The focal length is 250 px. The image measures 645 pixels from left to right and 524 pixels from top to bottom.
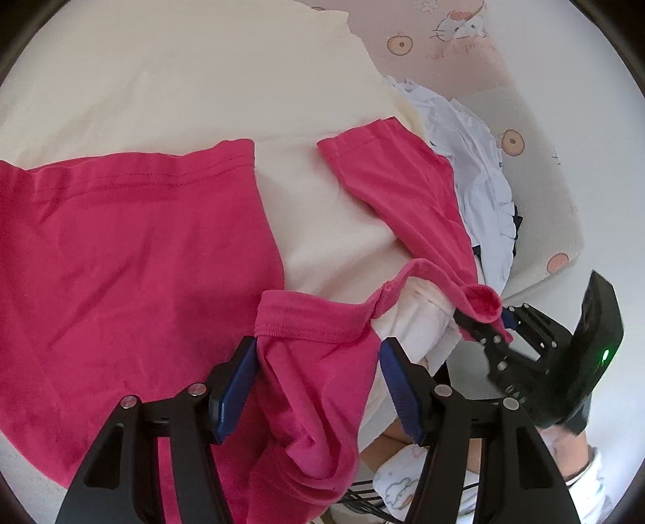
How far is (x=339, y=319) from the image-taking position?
123 millimetres

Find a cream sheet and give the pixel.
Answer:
(169, 80)

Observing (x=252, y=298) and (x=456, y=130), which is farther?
(x=456, y=130)

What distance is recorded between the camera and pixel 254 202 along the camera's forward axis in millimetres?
130

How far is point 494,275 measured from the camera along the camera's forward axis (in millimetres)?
380

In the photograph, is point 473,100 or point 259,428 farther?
point 473,100

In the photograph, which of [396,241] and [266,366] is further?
[396,241]

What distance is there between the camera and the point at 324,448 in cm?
9.1

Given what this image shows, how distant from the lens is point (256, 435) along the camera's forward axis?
0.105m

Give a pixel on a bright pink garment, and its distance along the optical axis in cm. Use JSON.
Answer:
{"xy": [132, 257], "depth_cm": 9.3}

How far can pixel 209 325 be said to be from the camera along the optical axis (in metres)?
0.108

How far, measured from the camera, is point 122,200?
9.3cm

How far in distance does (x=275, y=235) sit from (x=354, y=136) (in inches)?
5.70

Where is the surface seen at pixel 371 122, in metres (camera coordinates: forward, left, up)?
(0.248, -0.059, 0.172)

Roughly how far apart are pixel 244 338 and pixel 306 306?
0.107 feet

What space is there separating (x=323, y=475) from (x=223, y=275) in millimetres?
110

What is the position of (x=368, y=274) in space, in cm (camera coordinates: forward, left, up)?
(18.3, -3.6, -0.3)

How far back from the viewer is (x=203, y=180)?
0.119 metres

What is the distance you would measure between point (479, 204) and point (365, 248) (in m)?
0.303
